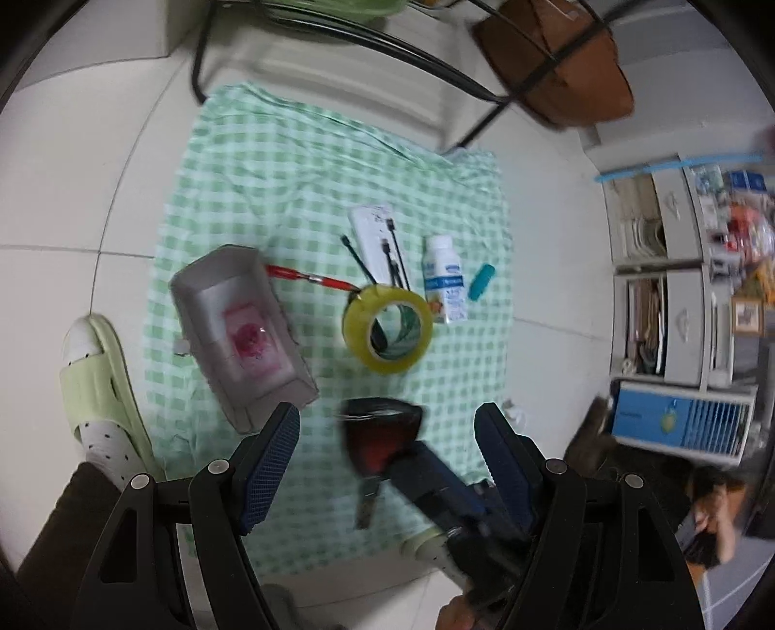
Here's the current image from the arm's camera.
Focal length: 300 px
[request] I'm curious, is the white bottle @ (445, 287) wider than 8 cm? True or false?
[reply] false
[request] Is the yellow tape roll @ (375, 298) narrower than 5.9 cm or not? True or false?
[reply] false
